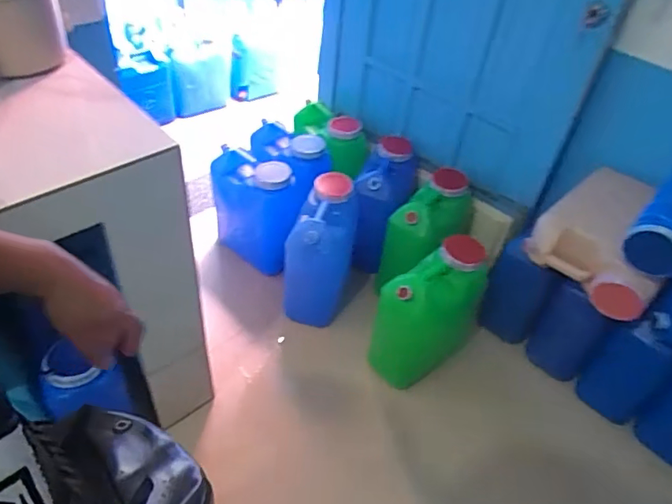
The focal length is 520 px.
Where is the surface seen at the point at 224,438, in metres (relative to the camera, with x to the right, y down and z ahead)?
(-0.327, 0.547, 1.516)

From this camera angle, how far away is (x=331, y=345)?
1643mm

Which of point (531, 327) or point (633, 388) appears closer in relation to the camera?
point (633, 388)

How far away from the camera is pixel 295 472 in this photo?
147.6 cm

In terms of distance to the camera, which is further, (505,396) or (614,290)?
(505,396)

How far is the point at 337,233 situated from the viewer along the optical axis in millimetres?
1589

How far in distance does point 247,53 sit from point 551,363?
1.918m

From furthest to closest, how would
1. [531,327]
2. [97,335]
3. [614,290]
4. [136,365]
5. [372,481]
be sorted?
[531,327], [372,481], [614,290], [136,365], [97,335]

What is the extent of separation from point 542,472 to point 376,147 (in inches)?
43.27

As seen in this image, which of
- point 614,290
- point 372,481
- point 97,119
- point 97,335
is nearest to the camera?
point 97,335

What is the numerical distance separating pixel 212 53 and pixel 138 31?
14.27 inches

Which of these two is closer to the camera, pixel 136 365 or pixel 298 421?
pixel 136 365

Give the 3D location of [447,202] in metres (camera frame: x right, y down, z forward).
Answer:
(0.343, -0.152, 1.617)

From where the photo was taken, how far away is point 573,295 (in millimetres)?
1521

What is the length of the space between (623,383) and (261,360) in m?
1.050

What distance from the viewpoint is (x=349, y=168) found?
1.867 metres

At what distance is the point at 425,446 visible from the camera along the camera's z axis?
4.867ft

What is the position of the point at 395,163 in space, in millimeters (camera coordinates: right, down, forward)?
(197, -297, 1746)

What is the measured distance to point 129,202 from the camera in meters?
1.015

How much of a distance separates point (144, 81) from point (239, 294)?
135.2cm

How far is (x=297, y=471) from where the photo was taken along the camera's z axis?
58.16 inches

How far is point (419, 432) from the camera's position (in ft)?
4.928

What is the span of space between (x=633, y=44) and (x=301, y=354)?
126.0 centimetres
